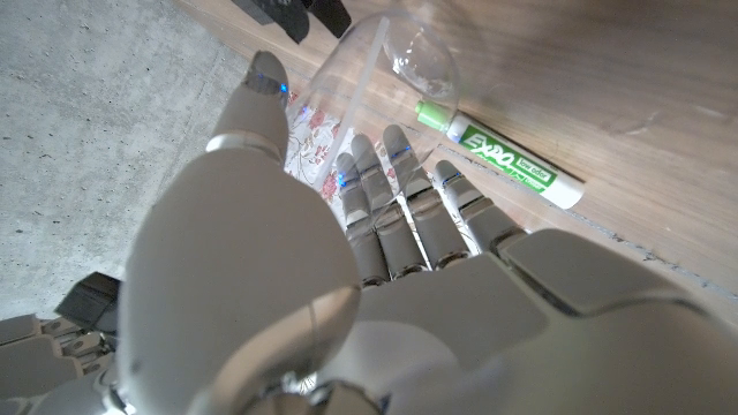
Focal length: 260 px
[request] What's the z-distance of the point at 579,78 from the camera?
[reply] Roughly 4 in.
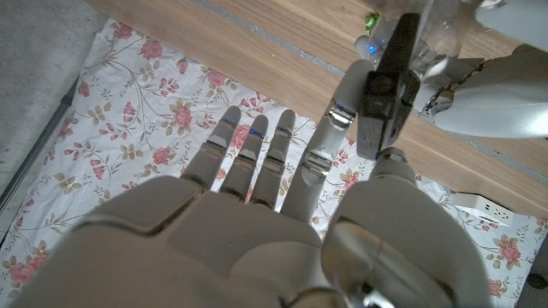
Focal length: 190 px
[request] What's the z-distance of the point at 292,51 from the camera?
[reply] Roughly 14 in.
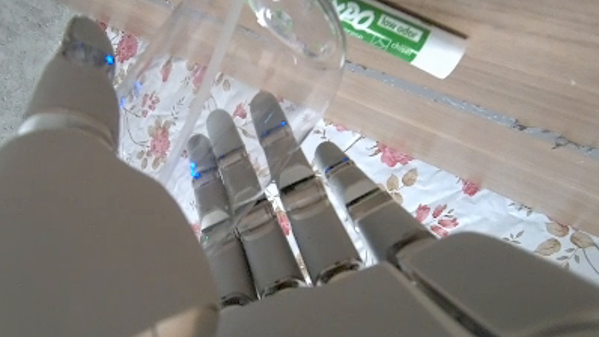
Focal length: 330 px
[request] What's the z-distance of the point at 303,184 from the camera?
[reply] Roughly 5 in.
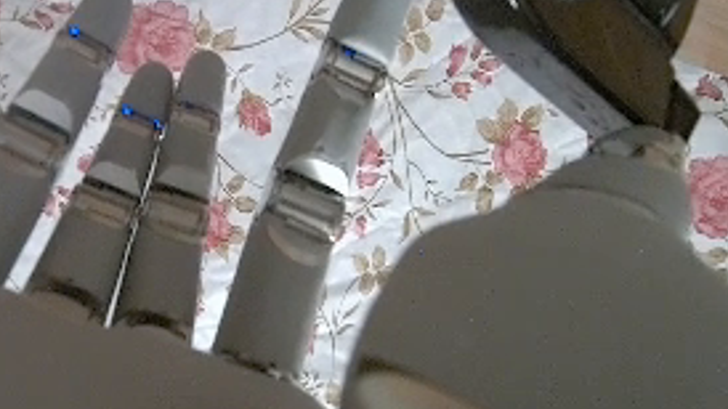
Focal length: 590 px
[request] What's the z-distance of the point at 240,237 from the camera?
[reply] Roughly 24 in.
